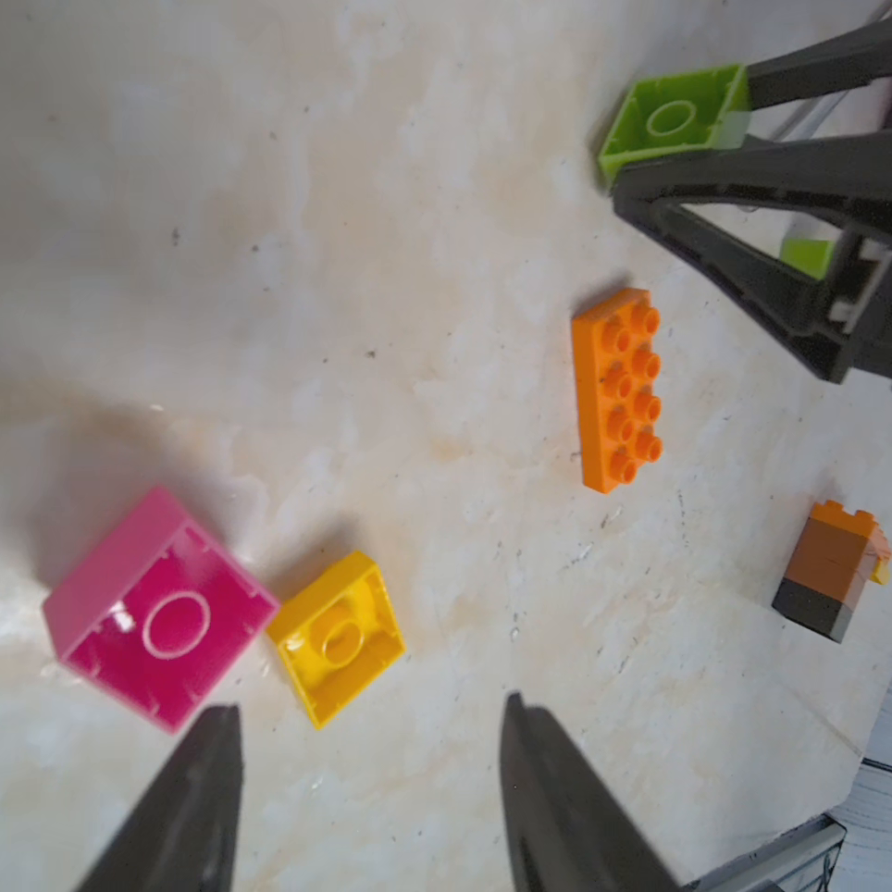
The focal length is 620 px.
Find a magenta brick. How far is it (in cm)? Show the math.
Location: (154, 612)
Opposite edges: (91, 552), (219, 678)
Span in pixels = √((219 - 91)² + (678 - 552)²) = 180 px
Actual span ≈ 3.6 cm
Depth = focal length · actual span / span in pixels = 620 · 3.6 / 180 = 12.4 cm
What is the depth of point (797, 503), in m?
0.364
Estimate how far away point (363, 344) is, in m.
0.160
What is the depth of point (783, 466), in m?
0.341
